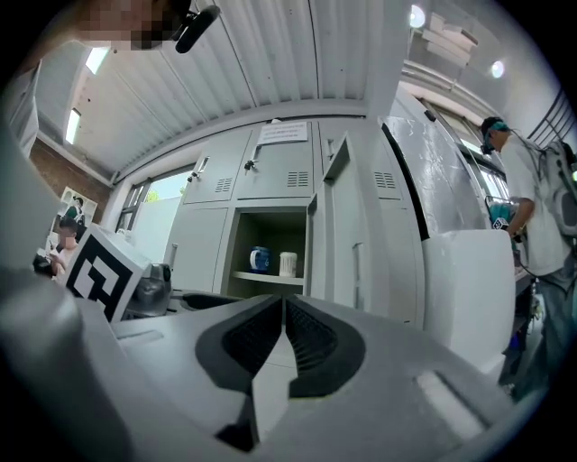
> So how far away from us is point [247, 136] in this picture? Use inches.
~22.3 in
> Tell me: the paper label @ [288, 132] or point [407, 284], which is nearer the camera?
point [407, 284]
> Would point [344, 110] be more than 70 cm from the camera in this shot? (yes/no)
yes
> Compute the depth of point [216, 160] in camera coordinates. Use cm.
~55.4 cm
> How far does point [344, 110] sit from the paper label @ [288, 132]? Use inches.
~43.9 in
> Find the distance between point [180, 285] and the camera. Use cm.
~38.3 cm
